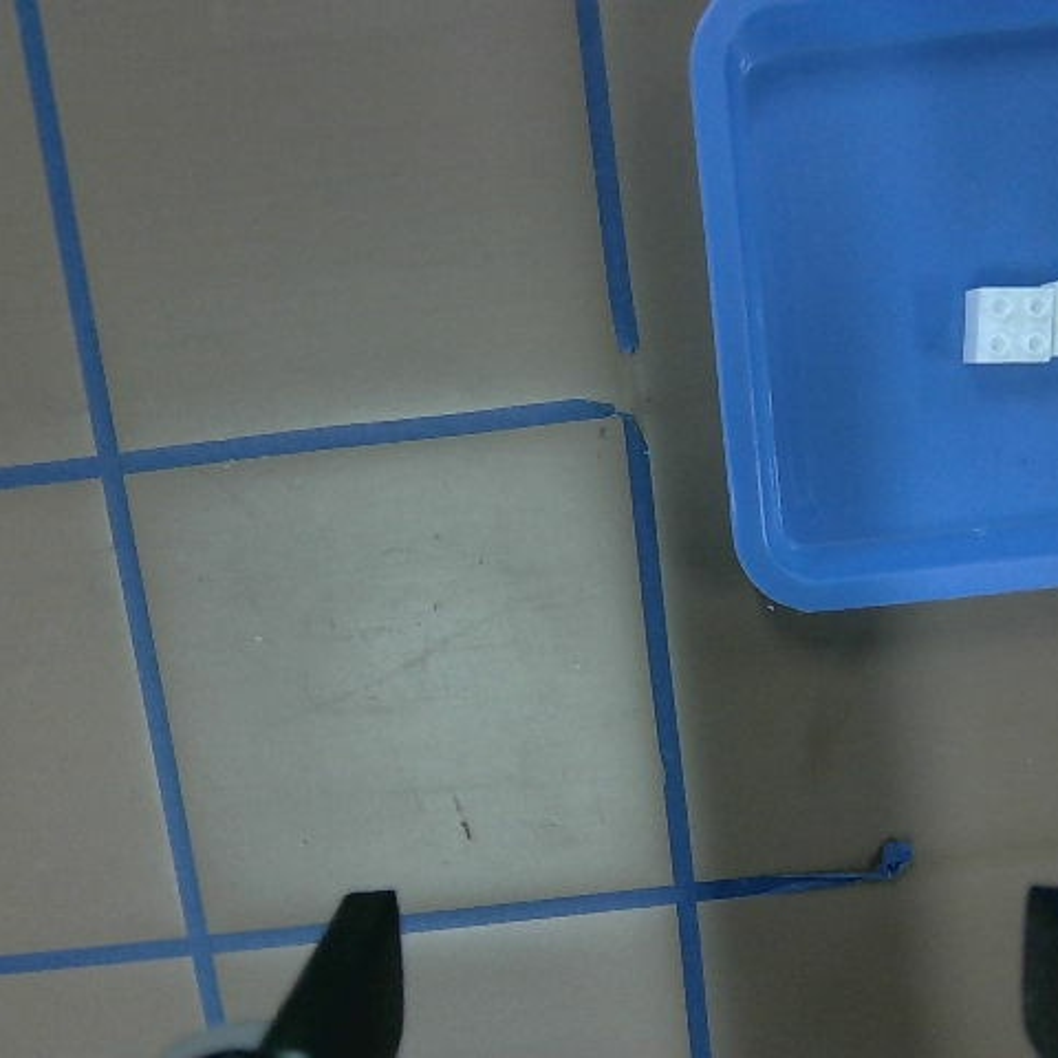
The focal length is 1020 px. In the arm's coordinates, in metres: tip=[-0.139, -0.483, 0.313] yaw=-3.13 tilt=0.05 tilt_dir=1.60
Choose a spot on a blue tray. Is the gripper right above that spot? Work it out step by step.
Blue tray: pixel (909, 153)
Spot straight below the gripper: (664, 552)
Gap right in the picture ~ 0.110 m
Gap up in the picture ~ 0.178 m
Picture right, in the arm's axes = (cos(yaw), sin(yaw)) = (cos(-3.13), sin(-3.13)) = (-1.000, -0.012)
Picture up, in the arm's axes = (-sin(yaw), cos(yaw)) = (0.012, -1.000)
Move = gap right * picture right + gap up * picture up = 0.110 * (-1.000, -0.012) + 0.178 * (0.012, -1.000) = (-0.108, -0.179) m
Goal = tip + move = (-0.139, -0.483) + (-0.108, -0.179) = (-0.247, -0.662) m
Length of the move = sqrt((-0.108)**2 + (-0.179)**2) = 0.209 m
Lined up (within 0.02 m)? 0.209 >= 0.02, so no
